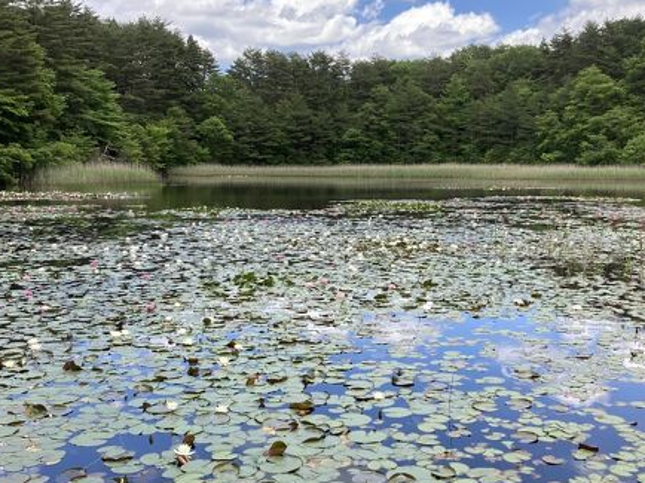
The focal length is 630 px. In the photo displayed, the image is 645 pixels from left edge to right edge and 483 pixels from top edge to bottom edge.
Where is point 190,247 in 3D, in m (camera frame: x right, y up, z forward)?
(-2.35, -0.12, 11.63)

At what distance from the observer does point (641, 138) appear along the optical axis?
49064mm

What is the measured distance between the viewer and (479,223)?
1542 centimetres

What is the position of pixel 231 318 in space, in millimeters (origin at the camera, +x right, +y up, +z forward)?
(-949, -813, 6661)

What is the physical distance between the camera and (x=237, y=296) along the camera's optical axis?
302 inches

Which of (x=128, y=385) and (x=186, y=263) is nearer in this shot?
(x=128, y=385)

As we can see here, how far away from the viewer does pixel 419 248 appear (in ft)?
37.3

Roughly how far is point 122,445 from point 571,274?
711 centimetres

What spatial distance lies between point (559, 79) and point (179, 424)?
244 ft

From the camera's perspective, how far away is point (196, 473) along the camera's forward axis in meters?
3.34

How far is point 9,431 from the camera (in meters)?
3.91

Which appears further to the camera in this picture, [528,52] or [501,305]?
[528,52]

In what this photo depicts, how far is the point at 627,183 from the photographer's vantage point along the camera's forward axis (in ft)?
125

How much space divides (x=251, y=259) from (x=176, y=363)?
17.1 ft

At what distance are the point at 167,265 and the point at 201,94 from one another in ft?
192

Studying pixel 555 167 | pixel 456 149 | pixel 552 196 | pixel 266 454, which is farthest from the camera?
pixel 456 149

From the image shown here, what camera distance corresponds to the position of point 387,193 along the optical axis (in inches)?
1183

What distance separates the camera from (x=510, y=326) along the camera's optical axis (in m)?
6.28

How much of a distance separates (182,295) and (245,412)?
12.3 feet

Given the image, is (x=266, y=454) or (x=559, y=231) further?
(x=559, y=231)

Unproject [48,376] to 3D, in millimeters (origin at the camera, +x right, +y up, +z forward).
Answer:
(-2061, -1027, 4885)

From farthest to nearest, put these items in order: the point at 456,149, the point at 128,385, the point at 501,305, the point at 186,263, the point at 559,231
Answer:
the point at 456,149, the point at 559,231, the point at 186,263, the point at 501,305, the point at 128,385

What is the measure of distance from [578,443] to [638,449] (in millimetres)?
341
